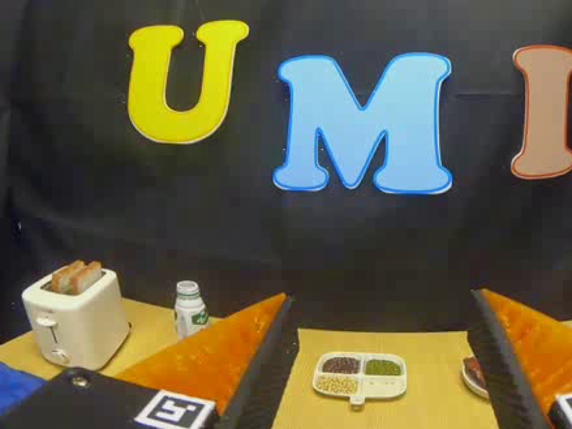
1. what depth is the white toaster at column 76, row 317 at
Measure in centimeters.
63.1
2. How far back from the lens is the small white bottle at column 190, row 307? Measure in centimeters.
70.1
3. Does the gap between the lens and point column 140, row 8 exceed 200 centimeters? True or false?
False.
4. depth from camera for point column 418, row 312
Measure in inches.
33.8
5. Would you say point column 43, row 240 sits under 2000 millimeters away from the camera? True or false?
True.
